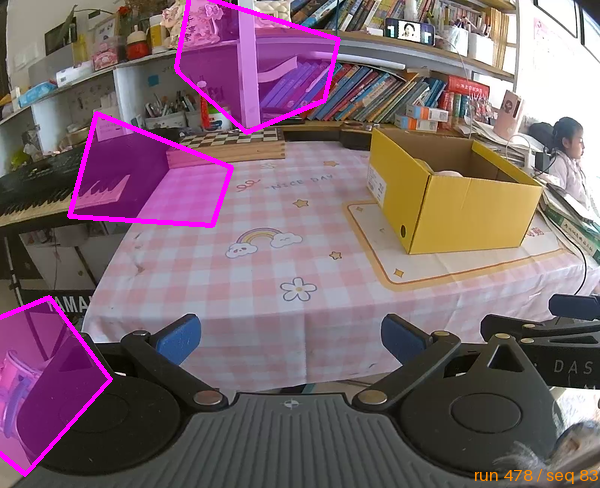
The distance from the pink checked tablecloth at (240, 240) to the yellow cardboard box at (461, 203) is 30.2 cm.
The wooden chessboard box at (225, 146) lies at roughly 60.7 cm from the camera.
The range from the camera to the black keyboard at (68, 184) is 56.2 cm.
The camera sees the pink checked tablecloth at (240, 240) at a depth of 38.7 cm.
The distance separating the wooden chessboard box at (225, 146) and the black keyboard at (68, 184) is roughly 45.1 cm.
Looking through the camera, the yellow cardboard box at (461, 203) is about 30.6 cm away.
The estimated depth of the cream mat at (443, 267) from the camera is 33.7 cm.
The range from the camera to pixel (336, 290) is 31.2 cm.
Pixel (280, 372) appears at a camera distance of 34.3 cm.
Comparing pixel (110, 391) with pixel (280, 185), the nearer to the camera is pixel (110, 391).
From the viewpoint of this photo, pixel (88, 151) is 64.6 cm away.
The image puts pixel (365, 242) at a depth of 38.1 cm.
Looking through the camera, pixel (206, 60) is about 80.4 cm away.
